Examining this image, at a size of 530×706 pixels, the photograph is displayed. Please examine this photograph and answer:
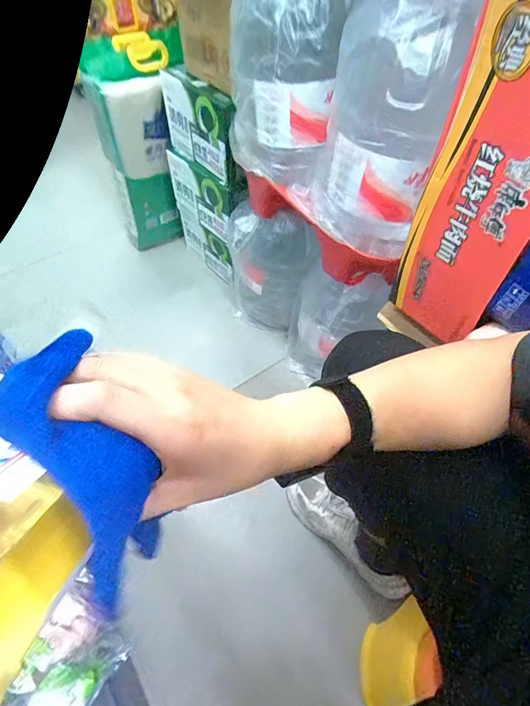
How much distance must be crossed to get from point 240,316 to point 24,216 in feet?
2.907

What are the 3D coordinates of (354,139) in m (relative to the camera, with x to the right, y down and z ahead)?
(0.124, -0.297, 0.512)

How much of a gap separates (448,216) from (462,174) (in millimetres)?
51

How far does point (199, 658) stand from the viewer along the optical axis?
662mm

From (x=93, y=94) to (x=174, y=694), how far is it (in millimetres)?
1244

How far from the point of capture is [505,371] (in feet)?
1.038

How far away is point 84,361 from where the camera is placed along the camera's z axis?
211mm

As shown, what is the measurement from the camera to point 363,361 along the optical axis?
44.5cm

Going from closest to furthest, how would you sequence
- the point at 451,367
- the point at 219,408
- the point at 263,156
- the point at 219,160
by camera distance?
the point at 219,408 < the point at 451,367 < the point at 263,156 < the point at 219,160

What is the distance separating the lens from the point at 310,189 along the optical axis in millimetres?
684

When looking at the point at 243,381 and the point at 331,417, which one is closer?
the point at 331,417

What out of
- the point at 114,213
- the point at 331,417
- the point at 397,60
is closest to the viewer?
the point at 331,417

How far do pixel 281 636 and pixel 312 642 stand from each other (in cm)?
5.9

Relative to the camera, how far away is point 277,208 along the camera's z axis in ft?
2.569

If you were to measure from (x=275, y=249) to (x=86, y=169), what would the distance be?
1018 millimetres

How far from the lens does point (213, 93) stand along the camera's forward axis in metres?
0.766

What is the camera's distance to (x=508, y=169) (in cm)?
37.9

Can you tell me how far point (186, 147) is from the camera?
0.935 m

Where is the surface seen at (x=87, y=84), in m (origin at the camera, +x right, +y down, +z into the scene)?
(-0.416, -0.632, 0.865)

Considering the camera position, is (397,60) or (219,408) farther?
(397,60)

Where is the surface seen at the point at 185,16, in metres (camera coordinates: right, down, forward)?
(-0.163, -0.685, 0.749)

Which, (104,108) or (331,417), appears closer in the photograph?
(331,417)

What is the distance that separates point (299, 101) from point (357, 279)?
32.2cm
